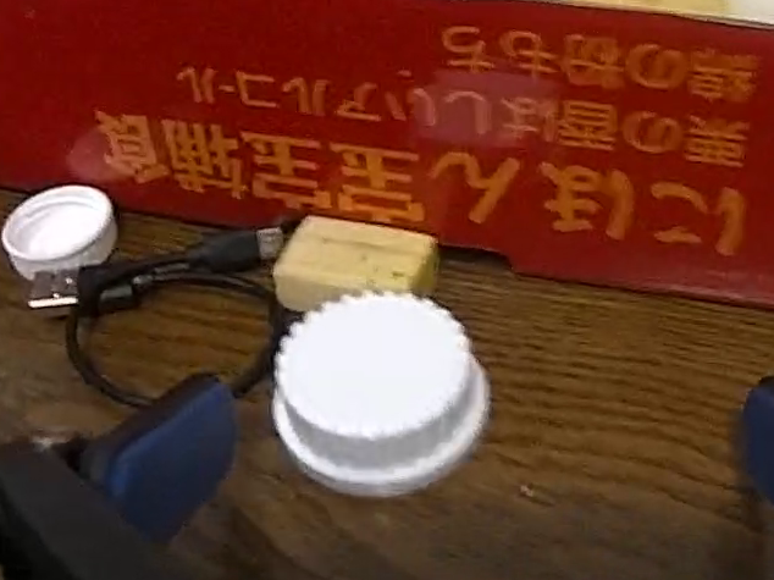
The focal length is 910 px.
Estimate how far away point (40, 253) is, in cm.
20.7
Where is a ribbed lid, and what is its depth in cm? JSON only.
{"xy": [379, 409], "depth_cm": 16.2}
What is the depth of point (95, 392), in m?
0.18
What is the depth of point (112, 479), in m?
0.09
